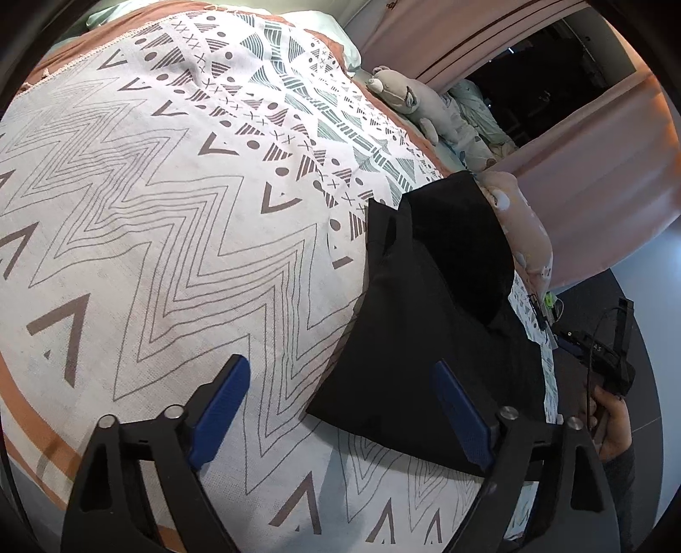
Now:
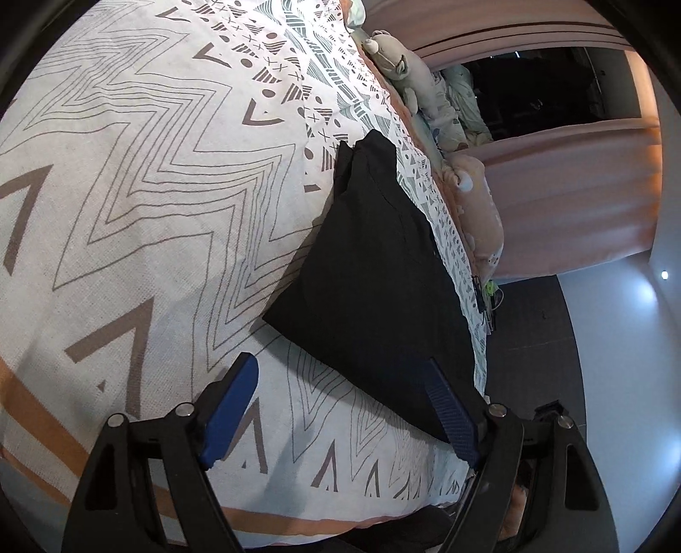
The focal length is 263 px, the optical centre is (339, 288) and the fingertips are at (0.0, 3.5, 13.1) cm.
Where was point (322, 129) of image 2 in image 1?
[345, 192]
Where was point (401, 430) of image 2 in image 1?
[463, 481]
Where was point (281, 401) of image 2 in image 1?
[334, 472]
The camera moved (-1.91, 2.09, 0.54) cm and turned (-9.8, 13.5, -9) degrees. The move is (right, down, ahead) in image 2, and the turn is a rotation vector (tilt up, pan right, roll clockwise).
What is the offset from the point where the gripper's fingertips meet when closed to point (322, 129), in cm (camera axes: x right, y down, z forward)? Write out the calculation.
Match in image 1: (345, 192)
Lens distortion: too large to triangulate
Estimated depth ≈ 26.5 cm
Right of the camera ≈ -1.9 cm
Down from the camera ≈ -18.6 cm
Offset = (right, down, depth) - fingertips = (-1.9, -18.6, 26.5) - (0.0, 3.5, 13.1) = (-1.9, -22.1, 13.4) cm
Would the fingertips close on that exact spot? no
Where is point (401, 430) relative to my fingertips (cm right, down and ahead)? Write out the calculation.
Match in image 1: (463, 481)
Lens distortion: too large to triangulate
Estimated depth ≈ 26.0 cm
Right of the camera ≈ 7.0 cm
Down from the camera ≈ 16.0 cm
Offset = (right, down, depth) - fingertips = (7.0, 16.0, 26.0) - (0.0, 3.5, 13.1) = (7.0, 12.5, 12.9) cm
Would the fingertips close on that exact spot? no
